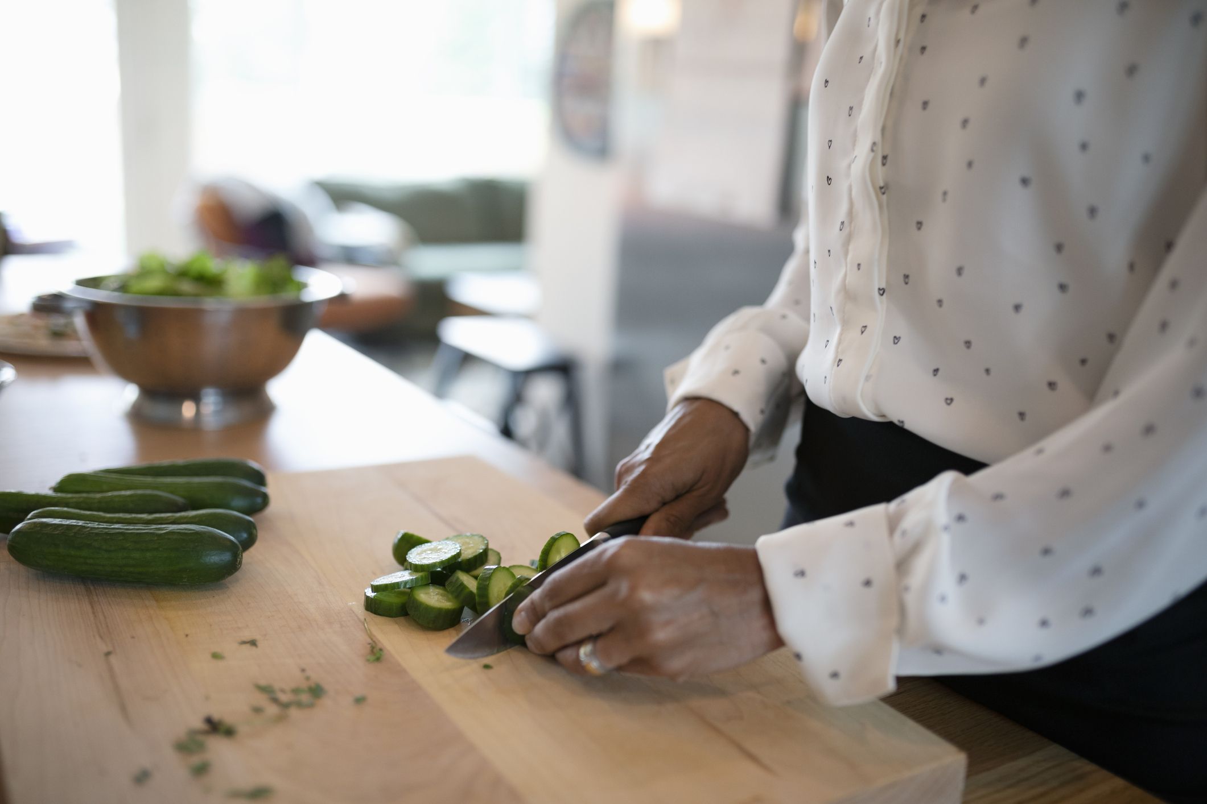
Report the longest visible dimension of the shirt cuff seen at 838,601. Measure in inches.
4.4 inches.

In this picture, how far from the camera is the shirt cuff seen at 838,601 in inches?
35.5 inches.

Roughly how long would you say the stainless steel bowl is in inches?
10.2 inches.

